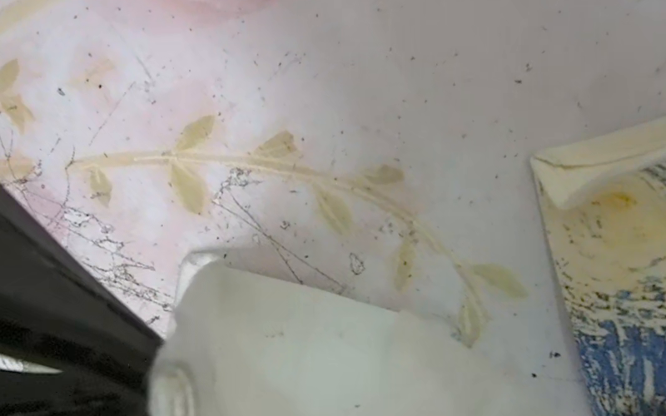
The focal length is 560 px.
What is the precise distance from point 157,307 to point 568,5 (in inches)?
9.79

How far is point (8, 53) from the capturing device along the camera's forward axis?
29.7 cm

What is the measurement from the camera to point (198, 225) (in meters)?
0.29

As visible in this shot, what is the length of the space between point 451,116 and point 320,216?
8.0 centimetres

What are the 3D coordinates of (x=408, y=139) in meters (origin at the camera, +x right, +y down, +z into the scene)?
(0.035, -0.031, 0.302)

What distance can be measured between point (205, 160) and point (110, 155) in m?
0.05

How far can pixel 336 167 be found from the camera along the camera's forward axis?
30.0 centimetres

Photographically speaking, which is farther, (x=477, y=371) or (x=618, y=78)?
(x=618, y=78)

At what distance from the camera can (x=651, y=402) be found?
0.921ft

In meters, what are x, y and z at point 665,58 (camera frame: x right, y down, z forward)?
(0.152, -0.063, 0.310)

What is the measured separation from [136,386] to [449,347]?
21.2 cm

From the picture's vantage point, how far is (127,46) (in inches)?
11.83

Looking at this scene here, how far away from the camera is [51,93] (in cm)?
29.6

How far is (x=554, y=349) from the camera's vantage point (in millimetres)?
296

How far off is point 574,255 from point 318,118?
137 mm

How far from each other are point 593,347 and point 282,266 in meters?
0.15

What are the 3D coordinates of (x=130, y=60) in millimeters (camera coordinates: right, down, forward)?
(-112, -75, 300)

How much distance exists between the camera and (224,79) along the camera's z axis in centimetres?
30.1

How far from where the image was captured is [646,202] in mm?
264
